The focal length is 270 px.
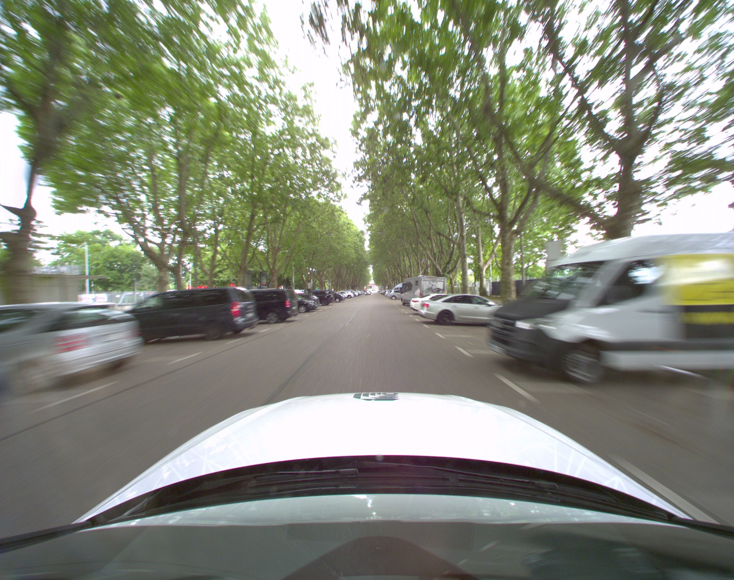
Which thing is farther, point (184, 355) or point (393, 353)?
point (184, 355)

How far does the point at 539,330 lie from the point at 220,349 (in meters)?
8.01

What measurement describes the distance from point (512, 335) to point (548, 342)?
1.85 ft

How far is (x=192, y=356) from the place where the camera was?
23.2 ft

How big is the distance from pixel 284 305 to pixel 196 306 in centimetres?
533

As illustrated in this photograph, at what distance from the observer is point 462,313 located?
12.3m

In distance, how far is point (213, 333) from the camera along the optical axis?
32.5 ft

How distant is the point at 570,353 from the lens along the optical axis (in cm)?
453

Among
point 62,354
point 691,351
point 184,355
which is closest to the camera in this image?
point 691,351

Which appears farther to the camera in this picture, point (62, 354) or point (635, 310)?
point (62, 354)

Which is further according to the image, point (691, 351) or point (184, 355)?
point (184, 355)

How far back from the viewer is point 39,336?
4.86 metres

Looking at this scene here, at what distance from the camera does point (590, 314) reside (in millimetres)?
4557

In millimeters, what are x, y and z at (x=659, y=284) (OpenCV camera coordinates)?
(4832, -61, 4617)

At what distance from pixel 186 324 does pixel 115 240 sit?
81.2m

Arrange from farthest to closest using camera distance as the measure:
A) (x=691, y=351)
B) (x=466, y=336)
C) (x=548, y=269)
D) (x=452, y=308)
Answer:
(x=452, y=308), (x=466, y=336), (x=548, y=269), (x=691, y=351)

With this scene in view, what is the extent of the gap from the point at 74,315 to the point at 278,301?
990 centimetres

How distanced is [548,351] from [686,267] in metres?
2.76

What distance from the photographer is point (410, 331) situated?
1028 centimetres

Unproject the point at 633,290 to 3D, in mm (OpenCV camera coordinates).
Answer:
(4597, 38, 4837)

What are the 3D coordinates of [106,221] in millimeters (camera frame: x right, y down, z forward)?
(-19301, -4760, 19936)

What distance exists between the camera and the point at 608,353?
4.57m

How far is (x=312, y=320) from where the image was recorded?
1592 centimetres
